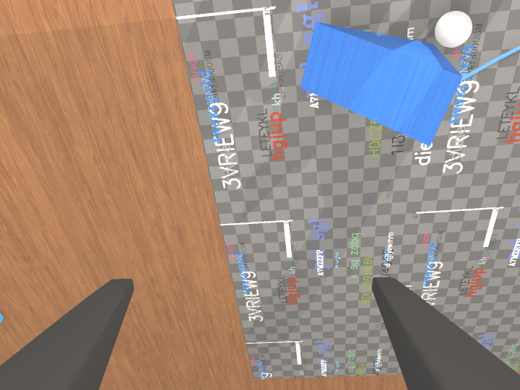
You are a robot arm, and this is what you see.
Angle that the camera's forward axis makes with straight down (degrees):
37
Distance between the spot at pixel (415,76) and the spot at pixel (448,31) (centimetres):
7.0
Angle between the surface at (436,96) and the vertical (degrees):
54
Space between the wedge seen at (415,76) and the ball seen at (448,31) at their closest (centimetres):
0.6
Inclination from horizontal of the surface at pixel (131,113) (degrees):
0
